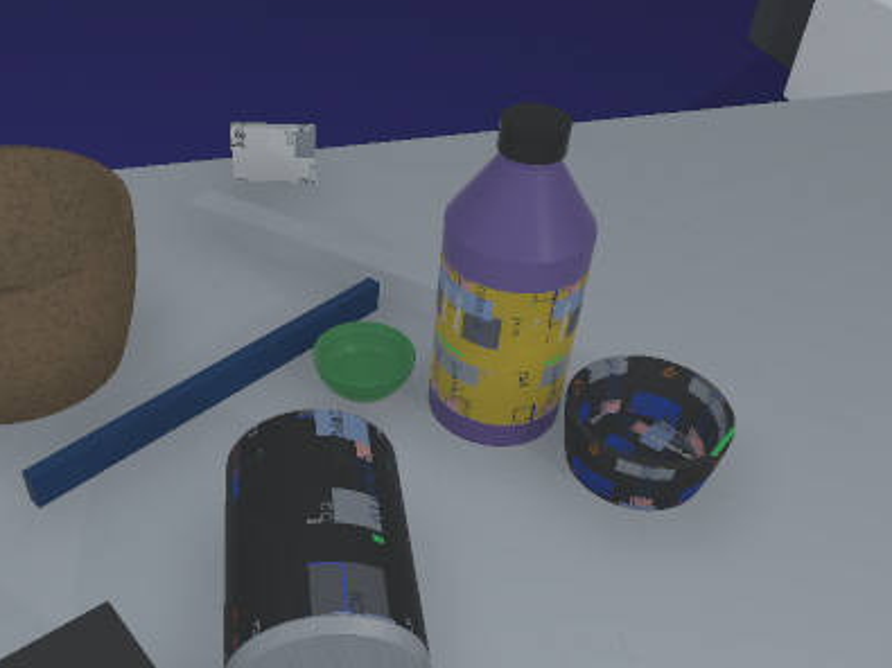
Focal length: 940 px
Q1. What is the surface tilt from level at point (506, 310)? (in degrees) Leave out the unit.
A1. 90

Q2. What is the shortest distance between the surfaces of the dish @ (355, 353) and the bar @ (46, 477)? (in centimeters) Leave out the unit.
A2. 1.1

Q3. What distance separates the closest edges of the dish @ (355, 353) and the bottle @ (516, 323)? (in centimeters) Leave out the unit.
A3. 0.9

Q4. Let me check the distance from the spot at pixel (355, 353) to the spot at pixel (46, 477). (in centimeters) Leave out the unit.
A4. 17.8

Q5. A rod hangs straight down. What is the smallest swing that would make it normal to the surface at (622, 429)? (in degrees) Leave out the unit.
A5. 0

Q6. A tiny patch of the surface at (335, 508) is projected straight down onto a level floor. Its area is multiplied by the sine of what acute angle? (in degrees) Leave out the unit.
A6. 81

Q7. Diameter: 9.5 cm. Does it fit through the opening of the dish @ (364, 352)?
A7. nope

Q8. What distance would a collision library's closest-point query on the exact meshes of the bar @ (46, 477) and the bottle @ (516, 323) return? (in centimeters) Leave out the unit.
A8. 6.4

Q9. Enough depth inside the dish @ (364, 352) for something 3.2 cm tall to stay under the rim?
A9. nope

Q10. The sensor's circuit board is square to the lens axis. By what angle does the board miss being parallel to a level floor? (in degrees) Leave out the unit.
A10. 52

